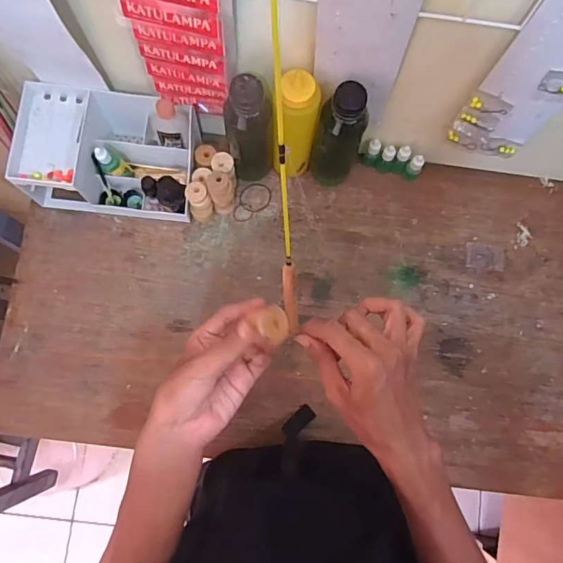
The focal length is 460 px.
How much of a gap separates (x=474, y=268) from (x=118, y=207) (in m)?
0.552

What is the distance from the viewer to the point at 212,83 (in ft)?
1.931

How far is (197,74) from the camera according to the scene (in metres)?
0.577

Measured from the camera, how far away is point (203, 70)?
565 millimetres

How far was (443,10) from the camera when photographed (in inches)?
18.29

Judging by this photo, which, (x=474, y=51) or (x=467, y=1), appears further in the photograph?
(x=474, y=51)

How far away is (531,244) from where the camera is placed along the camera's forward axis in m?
0.717

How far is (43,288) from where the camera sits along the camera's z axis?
2.224 feet

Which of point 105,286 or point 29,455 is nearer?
point 105,286

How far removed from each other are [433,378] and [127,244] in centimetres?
50.4

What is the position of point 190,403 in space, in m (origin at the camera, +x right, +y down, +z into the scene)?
(-0.077, 0.105, 0.383)

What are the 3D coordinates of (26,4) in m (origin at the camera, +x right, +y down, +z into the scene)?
(-0.258, -0.278, 0.488)

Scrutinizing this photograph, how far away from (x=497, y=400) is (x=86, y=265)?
645 millimetres

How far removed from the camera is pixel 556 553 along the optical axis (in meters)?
0.890

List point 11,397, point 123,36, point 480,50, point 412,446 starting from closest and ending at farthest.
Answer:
point 412,446 < point 480,50 < point 123,36 < point 11,397

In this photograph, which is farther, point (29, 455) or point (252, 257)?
point (29, 455)

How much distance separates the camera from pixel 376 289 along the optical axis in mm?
697

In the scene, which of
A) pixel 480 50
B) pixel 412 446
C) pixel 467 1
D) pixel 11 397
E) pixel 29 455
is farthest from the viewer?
pixel 29 455

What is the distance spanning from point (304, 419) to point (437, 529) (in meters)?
0.291

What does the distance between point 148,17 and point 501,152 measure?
477 mm

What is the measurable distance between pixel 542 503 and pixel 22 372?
1.055m

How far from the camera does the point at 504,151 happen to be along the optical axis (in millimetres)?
643

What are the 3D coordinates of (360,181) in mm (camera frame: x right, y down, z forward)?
(126, -157, 741)
